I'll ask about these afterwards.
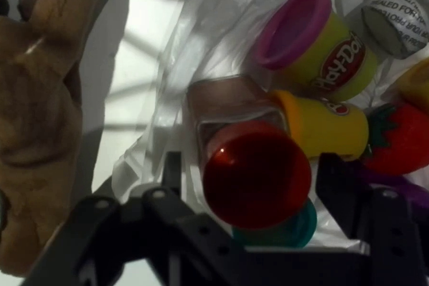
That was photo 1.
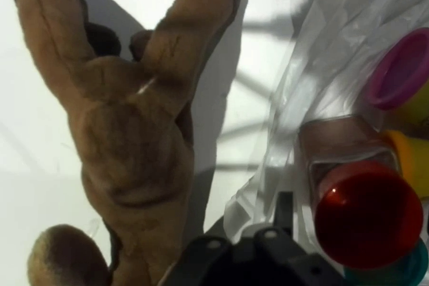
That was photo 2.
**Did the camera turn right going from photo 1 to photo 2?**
No

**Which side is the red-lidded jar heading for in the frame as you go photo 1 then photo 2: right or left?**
Right

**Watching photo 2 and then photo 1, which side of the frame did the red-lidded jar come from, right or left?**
Right

